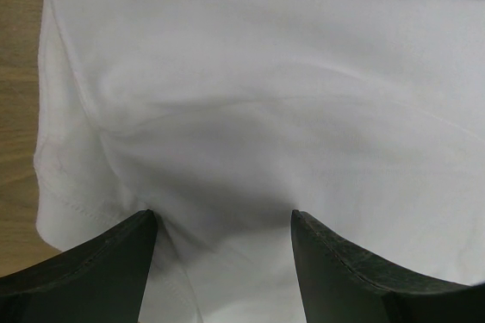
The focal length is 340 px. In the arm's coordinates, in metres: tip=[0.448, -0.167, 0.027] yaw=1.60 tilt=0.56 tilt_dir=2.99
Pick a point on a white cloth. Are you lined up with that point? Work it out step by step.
White cloth: pixel (285, 98)
Where the gripper would land: (222, 214)
Error right in the picture ≈ 0.027 m
Error up in the picture ≈ 0.050 m
Picture right, in the arm's axes = (cos(yaw), sin(yaw)) = (cos(1.60), sin(1.60)) = (-0.029, 1.000)
Picture up, in the arm's axes = (-sin(yaw), cos(yaw)) = (-1.000, -0.029)
Move = error right × picture right + error up × picture up = 0.027 × (-0.029, 1.000) + 0.050 × (-1.000, -0.029) = (-0.051, 0.026) m
New position = tip + move = (0.448, -0.167) + (-0.051, 0.026) = (0.397, -0.141) m
Length of the move = √((-0.051)² + 0.026²) = 0.057 m
Lined up (within 0.02 m)? 0.057 ≥ 0.02, so no
